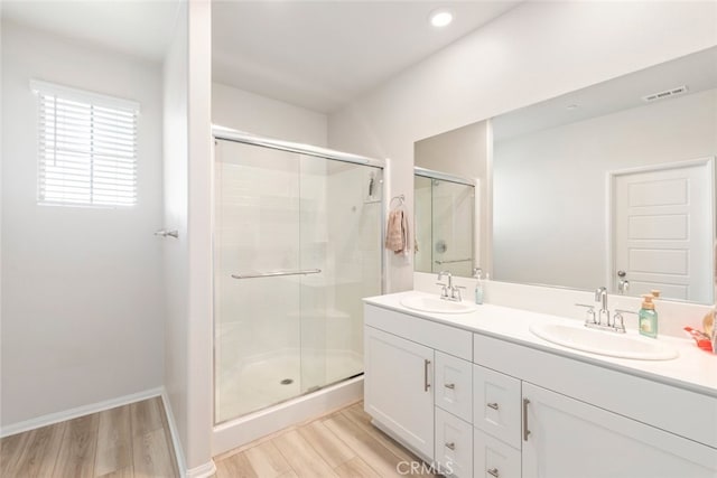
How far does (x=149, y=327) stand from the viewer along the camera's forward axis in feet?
7.80

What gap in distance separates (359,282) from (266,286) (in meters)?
0.78

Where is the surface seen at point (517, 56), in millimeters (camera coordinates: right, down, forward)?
(908, -1046, 1758)

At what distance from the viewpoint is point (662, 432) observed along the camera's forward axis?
35.9 inches

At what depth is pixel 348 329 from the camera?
2.72 m

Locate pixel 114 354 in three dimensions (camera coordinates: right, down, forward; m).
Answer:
(-1.78, 0.84, 2.25)

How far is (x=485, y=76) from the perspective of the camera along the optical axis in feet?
6.27

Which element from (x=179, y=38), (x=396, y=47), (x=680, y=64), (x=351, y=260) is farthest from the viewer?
(x=351, y=260)

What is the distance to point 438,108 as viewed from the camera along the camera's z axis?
2.19 meters

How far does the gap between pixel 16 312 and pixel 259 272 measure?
1467 mm

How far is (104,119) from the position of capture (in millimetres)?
2191

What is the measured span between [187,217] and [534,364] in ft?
5.55

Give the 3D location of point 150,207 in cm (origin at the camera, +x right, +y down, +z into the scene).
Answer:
(-160, -24, 236)

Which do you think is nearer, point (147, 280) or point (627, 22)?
point (627, 22)

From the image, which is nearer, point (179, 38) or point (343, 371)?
point (179, 38)

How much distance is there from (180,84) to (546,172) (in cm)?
208

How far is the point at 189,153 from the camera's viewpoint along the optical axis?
5.03 feet

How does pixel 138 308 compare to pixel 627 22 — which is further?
pixel 138 308

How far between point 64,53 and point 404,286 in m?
2.87

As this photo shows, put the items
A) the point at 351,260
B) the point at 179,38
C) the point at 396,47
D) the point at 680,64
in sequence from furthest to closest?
the point at 351,260 → the point at 396,47 → the point at 179,38 → the point at 680,64

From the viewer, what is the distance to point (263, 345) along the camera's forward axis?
2443mm

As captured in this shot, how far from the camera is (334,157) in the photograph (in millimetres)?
2357

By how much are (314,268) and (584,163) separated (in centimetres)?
192
